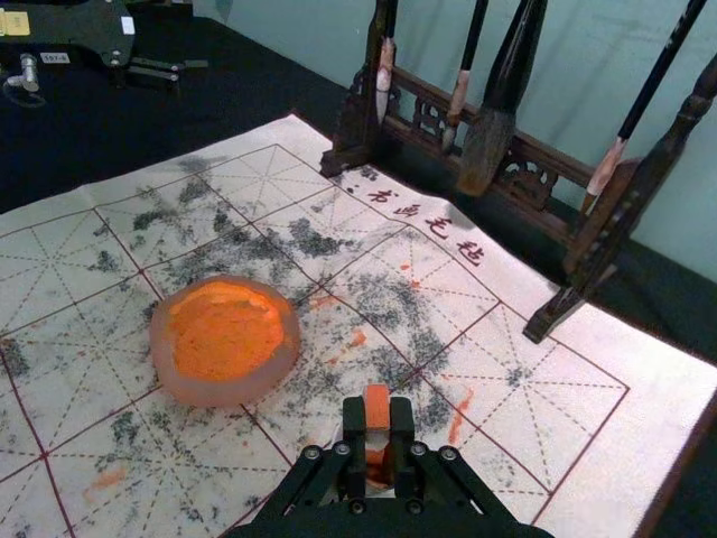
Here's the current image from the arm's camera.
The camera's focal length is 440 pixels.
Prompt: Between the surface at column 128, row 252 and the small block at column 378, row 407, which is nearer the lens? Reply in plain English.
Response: The small block at column 378, row 407, by the look of it.

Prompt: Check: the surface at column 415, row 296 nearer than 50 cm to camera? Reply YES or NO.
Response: YES

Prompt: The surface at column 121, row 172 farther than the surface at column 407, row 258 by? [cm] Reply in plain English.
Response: That's about 7.5 cm.

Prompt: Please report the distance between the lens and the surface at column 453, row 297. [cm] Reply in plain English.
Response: That's 33.6 cm.

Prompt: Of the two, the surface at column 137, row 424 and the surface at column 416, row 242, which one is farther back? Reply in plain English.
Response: Probably the surface at column 416, row 242.

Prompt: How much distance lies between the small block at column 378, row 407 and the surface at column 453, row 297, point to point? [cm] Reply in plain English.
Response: Straight line: 19.9 cm.

